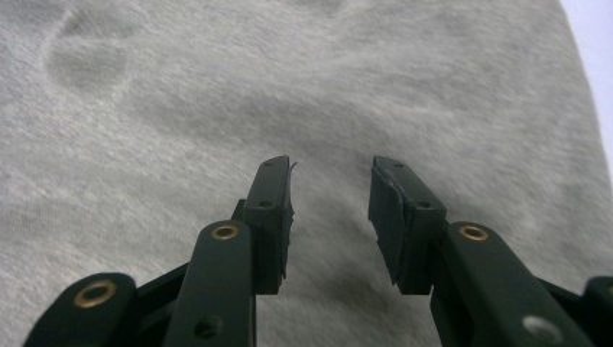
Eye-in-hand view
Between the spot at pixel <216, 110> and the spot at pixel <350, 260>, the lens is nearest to the spot at pixel <350, 260>.
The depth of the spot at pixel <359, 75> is 5.8 inches.
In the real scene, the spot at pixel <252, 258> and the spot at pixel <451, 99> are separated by 4.7 inches, point to point.
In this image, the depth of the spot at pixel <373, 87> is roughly 5.7 inches.
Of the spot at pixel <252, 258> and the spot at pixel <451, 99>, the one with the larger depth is the spot at pixel <451, 99>.
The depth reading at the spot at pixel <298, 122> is 5.4 inches.
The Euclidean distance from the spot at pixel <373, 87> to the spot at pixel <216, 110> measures 2.9 inches.
